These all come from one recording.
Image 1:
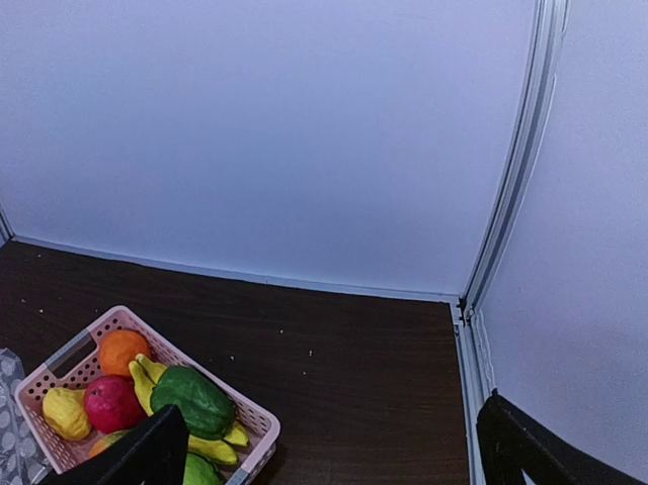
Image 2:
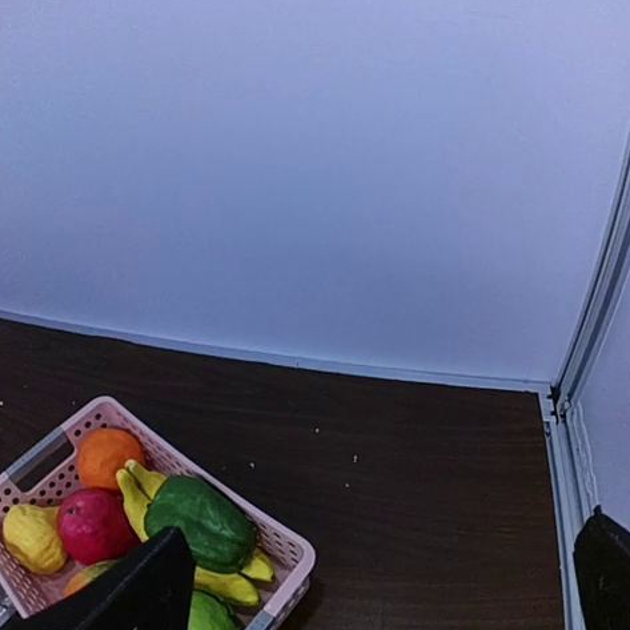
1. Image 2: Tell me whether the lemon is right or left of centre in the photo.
left
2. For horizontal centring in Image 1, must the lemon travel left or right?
right
